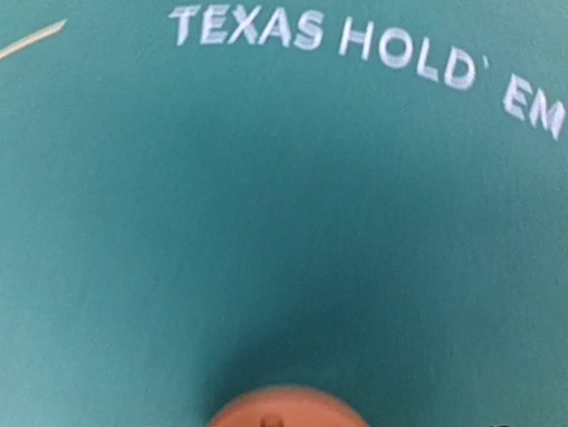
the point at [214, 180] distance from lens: 11.7 cm
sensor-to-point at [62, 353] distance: 11.4 cm
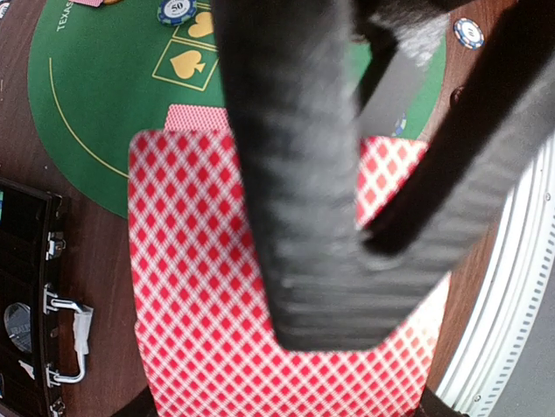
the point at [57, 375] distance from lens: 22.0 cm
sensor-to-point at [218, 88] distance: 24.6 cm
